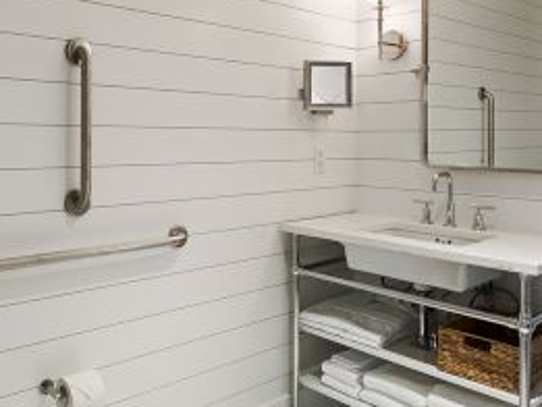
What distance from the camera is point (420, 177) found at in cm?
260

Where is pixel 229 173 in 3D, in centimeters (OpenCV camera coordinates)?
(-17, -12, 219)

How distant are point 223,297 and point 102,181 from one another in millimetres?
701

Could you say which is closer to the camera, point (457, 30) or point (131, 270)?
point (131, 270)

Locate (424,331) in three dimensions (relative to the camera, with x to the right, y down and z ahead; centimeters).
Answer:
(55, 46, 236)

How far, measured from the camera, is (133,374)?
1963 millimetres

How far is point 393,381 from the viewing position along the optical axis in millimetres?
2293

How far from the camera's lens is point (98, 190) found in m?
1.78

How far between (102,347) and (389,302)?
1256mm

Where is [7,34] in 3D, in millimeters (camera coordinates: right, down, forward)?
(-736, -469, 1507)

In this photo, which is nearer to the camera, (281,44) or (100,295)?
(100,295)

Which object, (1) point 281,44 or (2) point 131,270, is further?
(1) point 281,44

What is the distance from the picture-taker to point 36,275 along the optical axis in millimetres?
1658

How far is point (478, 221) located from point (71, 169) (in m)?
1.53

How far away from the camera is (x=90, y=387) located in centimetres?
169

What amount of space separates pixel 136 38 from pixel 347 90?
98 centimetres

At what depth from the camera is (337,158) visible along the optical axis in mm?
2671

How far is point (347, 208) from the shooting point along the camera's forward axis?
2.76m

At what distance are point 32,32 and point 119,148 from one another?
17.7 inches

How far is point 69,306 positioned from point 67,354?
0.47 feet

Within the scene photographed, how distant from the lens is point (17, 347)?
64.4 inches
